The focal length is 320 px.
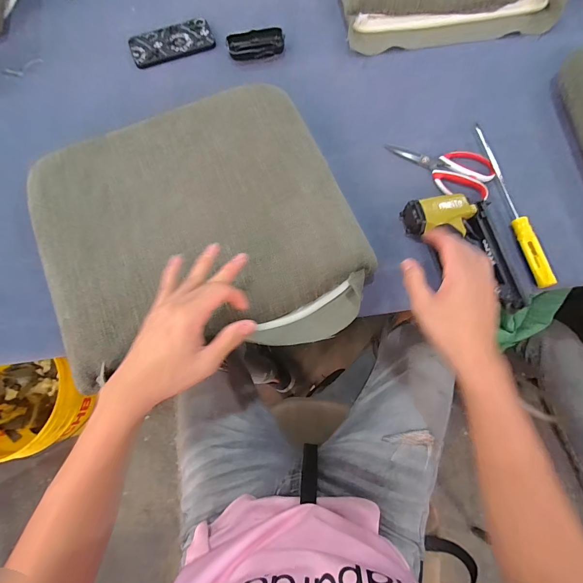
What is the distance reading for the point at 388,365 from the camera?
0.546 metres

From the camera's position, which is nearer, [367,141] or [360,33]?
[367,141]

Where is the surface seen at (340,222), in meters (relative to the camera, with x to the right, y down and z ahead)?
(0.069, -0.097, 0.443)

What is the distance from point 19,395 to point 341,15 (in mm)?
1289

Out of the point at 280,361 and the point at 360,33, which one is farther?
the point at 280,361

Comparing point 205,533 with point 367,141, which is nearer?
point 205,533

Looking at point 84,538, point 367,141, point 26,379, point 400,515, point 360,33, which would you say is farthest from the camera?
point 26,379

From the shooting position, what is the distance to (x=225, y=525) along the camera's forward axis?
0.421 m

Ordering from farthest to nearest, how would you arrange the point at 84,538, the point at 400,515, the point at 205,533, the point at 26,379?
the point at 26,379, the point at 400,515, the point at 205,533, the point at 84,538

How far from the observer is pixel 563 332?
695mm

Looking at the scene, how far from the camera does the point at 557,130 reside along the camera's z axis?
0.566 metres

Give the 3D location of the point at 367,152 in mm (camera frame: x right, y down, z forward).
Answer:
(132, -243, 552)

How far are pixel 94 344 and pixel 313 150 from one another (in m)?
0.397

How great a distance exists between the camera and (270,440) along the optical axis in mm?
542

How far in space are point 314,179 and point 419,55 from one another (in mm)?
400

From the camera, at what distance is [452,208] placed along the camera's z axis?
48.5 centimetres

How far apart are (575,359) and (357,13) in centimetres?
83.5

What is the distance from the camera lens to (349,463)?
0.491 metres

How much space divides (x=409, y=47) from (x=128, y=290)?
2.232 ft

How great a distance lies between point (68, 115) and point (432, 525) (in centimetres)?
99.3

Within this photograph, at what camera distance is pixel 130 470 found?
1.077m

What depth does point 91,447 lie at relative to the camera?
0.957 ft

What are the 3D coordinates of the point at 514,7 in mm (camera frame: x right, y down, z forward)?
(451, -574, 639)
